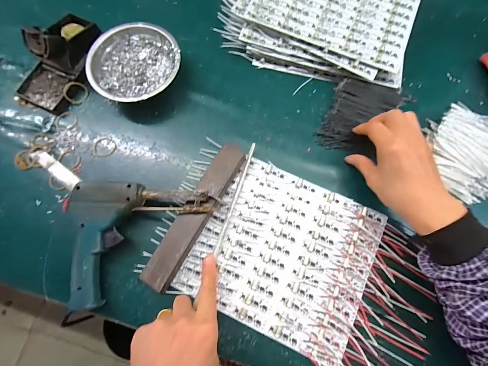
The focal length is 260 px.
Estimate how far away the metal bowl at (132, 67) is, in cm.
37.4
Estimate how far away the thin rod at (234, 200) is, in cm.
34.0
